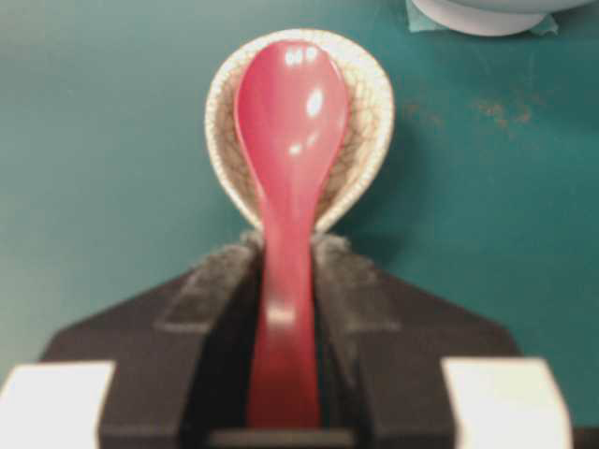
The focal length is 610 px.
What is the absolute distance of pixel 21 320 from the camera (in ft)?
0.626

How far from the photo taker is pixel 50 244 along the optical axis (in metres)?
0.206

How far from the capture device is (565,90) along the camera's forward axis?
0.248 meters

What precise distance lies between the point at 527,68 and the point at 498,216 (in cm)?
8.0

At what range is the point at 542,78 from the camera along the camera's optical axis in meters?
0.252

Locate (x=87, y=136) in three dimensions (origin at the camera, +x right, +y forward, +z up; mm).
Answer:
(-80, 234, 38)

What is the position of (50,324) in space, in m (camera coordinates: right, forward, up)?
(-0.077, 0.190, -0.028)

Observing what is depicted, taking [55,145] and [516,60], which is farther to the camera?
[516,60]

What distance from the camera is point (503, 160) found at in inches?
8.95

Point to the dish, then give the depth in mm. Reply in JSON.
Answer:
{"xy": [370, 104], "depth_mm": 210}

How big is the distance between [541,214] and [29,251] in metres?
0.177

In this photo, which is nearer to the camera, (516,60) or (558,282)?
(558,282)

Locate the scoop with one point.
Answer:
(289, 111)

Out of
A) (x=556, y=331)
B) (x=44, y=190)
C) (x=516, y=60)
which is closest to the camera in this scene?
(x=556, y=331)

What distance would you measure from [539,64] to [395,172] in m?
0.089

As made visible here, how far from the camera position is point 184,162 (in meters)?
0.227

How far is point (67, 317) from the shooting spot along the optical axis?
0.628 ft

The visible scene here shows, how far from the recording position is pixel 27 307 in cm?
19.3

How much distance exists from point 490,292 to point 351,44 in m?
0.100
